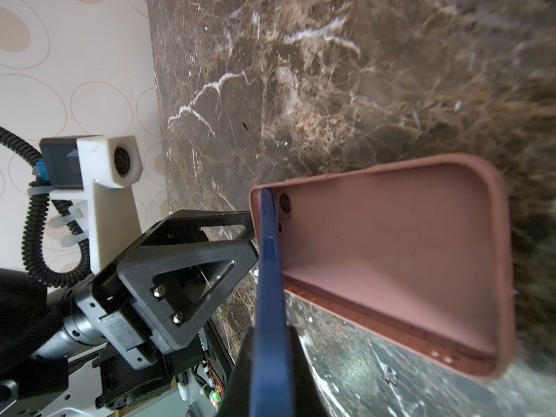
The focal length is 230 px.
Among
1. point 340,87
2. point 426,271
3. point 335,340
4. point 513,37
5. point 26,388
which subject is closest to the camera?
point 513,37

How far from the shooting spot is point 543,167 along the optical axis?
0.223ft

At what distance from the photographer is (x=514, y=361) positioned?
8.0 centimetres

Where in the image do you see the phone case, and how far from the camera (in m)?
[390,253], 0.107 m

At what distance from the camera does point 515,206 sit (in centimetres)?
7.4

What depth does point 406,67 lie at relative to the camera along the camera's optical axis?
0.092 metres

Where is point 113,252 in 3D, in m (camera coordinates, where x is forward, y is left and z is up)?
(0.163, 0.117, -0.029)

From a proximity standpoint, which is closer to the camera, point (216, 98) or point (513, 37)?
point (513, 37)

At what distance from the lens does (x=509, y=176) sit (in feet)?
0.242

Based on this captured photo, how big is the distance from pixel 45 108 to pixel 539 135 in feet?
2.097

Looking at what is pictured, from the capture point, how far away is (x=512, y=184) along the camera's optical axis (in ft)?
0.242

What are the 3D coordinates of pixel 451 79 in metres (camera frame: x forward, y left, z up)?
(0.081, -0.060, 0.042)

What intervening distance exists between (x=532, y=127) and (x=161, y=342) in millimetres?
201

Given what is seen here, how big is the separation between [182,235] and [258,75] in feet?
0.445

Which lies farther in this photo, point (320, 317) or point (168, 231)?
point (168, 231)

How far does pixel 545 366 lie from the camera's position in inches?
2.93

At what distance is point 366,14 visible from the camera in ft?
0.331
